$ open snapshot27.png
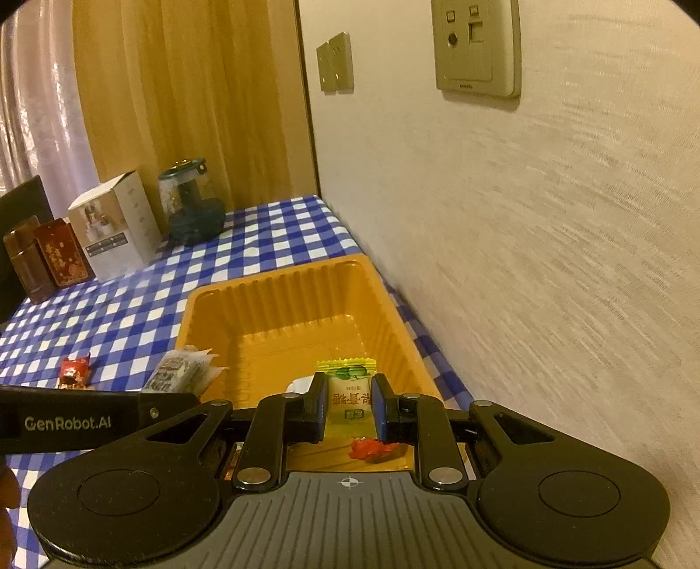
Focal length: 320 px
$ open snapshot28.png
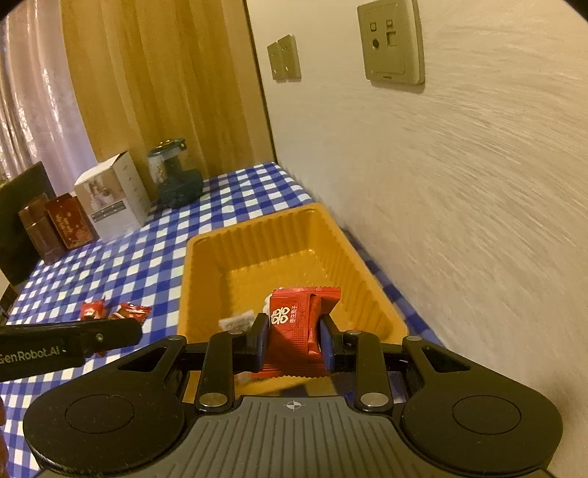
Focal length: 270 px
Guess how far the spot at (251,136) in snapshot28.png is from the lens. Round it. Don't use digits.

seventy-four centimetres

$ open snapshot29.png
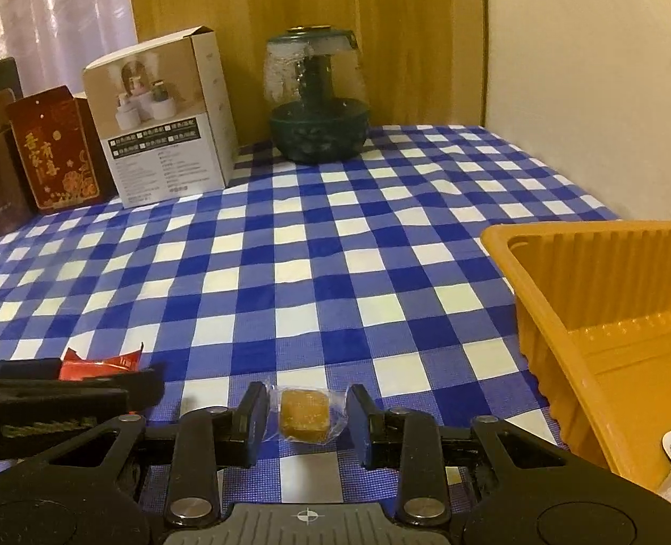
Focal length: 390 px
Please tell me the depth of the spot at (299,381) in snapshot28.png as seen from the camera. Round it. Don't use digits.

twenty-one centimetres

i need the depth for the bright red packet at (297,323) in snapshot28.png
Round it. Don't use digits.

thirteen centimetres

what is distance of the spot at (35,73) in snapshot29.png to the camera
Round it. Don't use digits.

one hundred three centimetres

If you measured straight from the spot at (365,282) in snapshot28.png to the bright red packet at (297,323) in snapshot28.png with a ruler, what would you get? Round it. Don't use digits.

sixteen centimetres

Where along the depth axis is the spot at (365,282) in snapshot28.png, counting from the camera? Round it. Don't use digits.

twenty-eight centimetres

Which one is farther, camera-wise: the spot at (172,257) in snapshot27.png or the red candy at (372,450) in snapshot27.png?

the spot at (172,257) in snapshot27.png

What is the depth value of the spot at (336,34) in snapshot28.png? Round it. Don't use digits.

twenty-five centimetres

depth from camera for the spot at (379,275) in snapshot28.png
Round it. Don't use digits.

thirty-seven centimetres

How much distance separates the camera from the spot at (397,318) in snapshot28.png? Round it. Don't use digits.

twenty-three centimetres

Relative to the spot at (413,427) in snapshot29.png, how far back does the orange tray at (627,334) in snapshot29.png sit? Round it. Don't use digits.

thirteen centimetres

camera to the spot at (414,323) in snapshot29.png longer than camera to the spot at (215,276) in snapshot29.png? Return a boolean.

false

